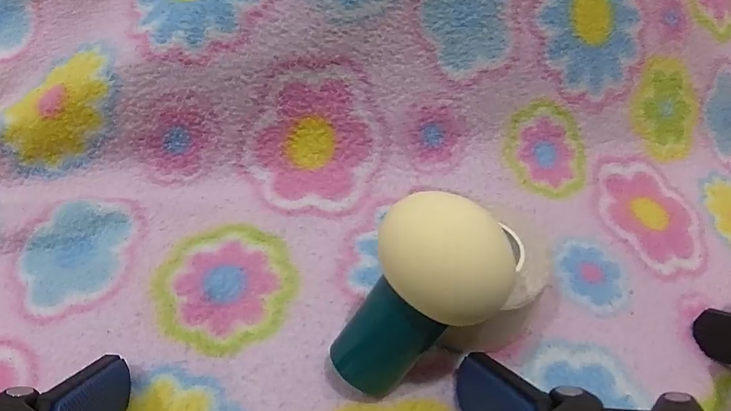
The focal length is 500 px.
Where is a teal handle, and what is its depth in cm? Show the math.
Pixel: (387, 334)
Edges: (351, 318), (412, 366)
Apparent size = √((412 − 351)² + (366 − 318)²) = 78 px
Actual size ≈ 2.2 cm
Distance = focal length × actual size / apparent size = 500 × 2.2 / 78 = 14.1 cm
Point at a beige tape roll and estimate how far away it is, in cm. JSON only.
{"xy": [469, 340], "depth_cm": 14.8}
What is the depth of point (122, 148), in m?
0.209
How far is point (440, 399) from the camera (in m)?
0.140
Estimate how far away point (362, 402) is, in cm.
14.0
